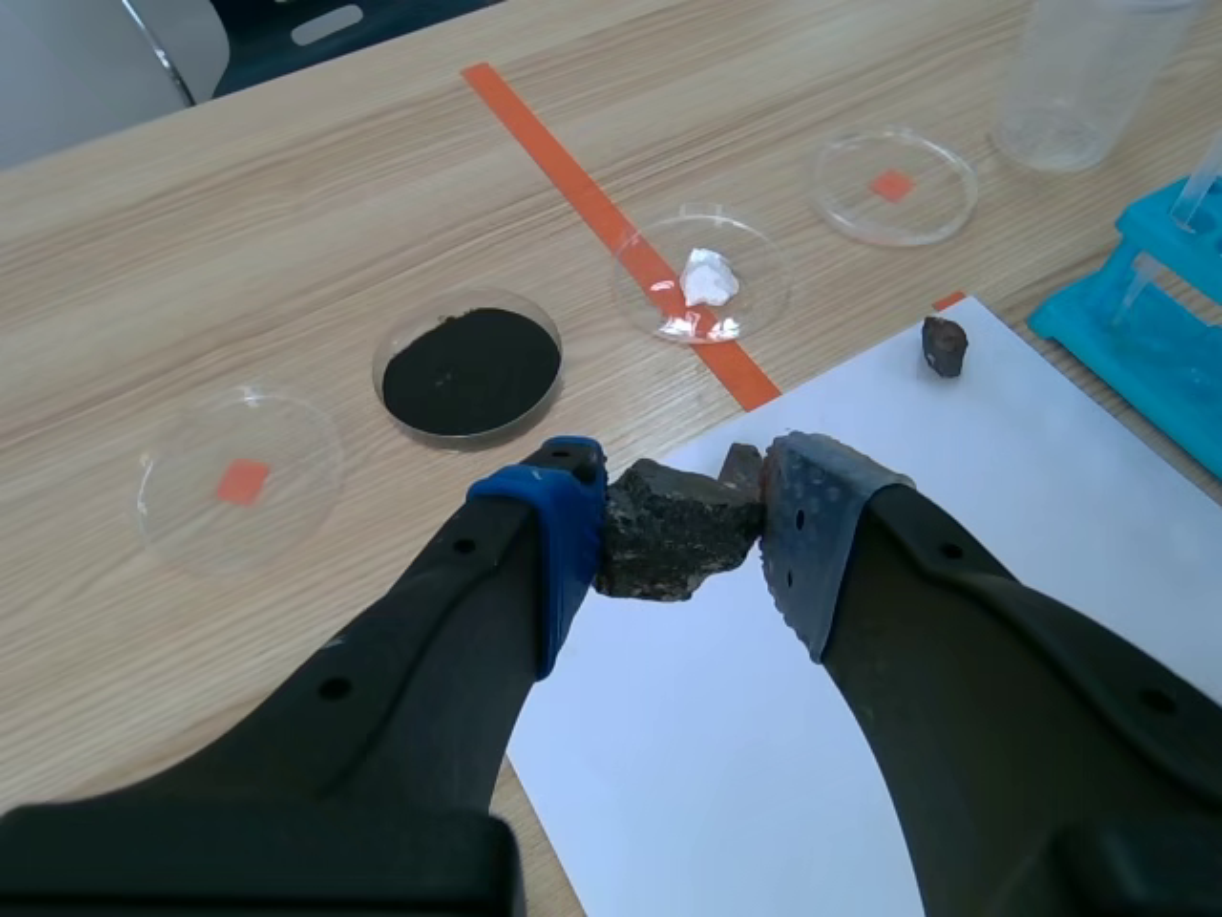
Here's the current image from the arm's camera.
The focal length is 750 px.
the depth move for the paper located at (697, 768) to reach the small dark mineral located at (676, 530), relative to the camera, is closer
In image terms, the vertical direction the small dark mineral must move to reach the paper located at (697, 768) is down.
